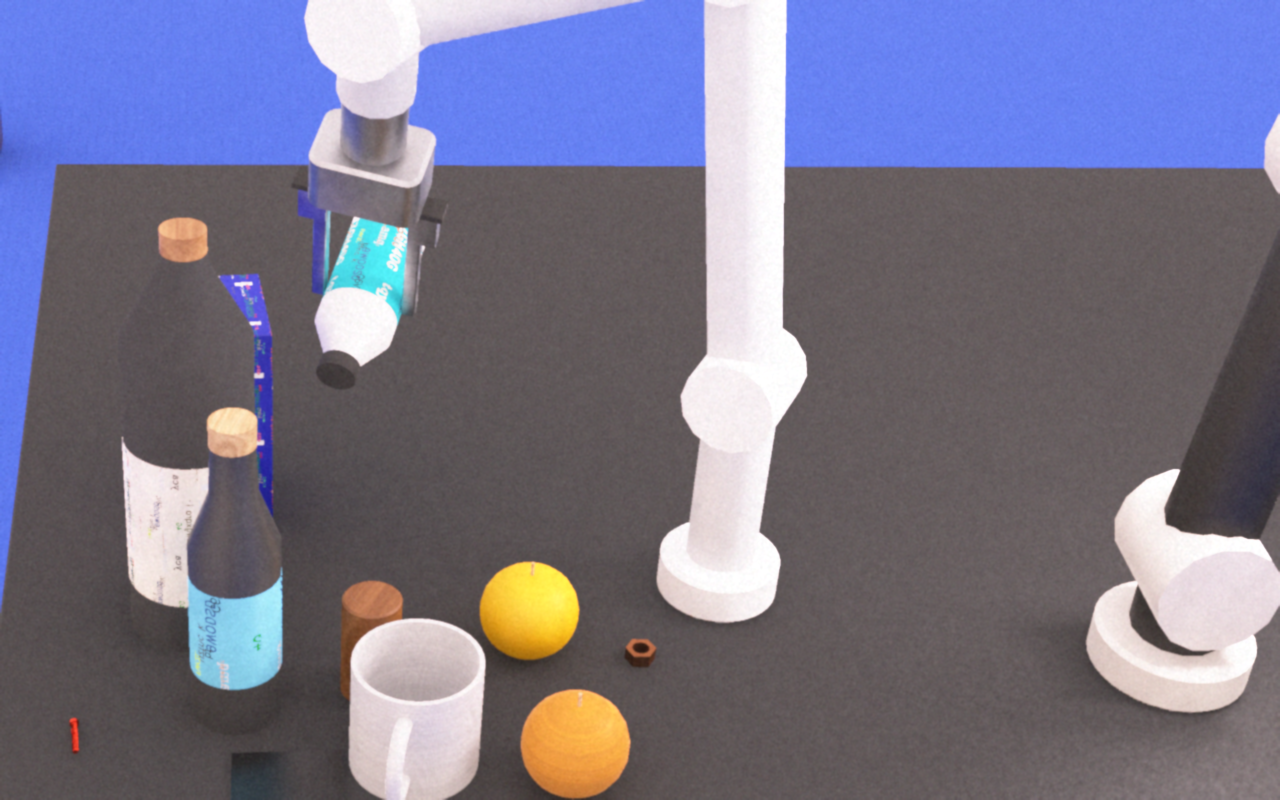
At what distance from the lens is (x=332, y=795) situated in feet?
4.235

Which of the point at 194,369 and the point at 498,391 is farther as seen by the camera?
the point at 498,391

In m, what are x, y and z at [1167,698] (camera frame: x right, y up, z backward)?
(0.379, -0.215, -1.439)

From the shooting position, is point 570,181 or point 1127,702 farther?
point 570,181

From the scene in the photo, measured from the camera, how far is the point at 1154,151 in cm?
450.4

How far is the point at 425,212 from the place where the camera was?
1.418m

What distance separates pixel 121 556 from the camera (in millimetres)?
1485

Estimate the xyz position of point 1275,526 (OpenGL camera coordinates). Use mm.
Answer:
(529, -105, -1664)

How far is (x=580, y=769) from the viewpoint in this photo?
127.7 cm

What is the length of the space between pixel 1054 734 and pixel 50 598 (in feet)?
2.371

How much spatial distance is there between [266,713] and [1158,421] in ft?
2.839

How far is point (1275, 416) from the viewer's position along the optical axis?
1340 mm

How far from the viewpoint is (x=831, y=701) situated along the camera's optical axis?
142.1 centimetres

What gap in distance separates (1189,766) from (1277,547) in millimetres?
308

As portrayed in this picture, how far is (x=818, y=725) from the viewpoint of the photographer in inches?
55.05

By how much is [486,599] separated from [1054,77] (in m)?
3.705

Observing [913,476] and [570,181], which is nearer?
[913,476]

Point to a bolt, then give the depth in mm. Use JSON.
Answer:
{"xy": [74, 729], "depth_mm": 1318}
